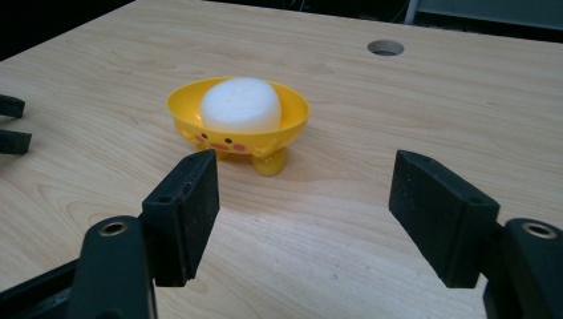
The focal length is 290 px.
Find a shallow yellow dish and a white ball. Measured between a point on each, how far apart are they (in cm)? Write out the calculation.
Shallow yellow dish: pixel (263, 144), depth ≈ 22.0 cm
White ball: pixel (241, 109), depth ≈ 22.1 cm
Difference in the image plane ≈ 3.2 cm
Depth difference = 22.1 - 22.0 = 0.1 cm
Total distance = √(difference in the image plane² + depth difference²) = √(3.2² + 0.1²) = 3.2 cm
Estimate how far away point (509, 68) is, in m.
0.35
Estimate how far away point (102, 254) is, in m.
0.06
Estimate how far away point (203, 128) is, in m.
0.22
